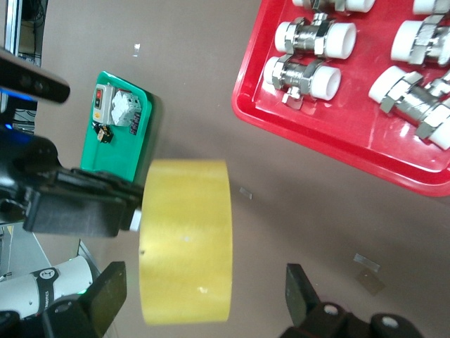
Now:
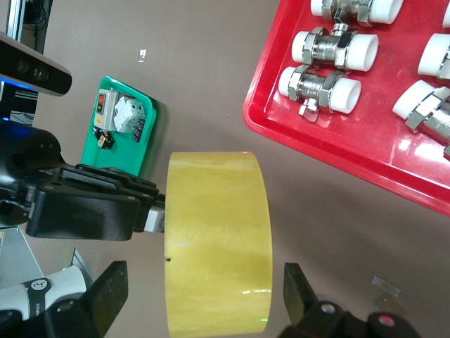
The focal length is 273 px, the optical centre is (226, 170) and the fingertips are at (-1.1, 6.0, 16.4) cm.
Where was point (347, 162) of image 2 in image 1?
[330, 147]
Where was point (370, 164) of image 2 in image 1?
[351, 148]
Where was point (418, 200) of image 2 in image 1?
[394, 180]
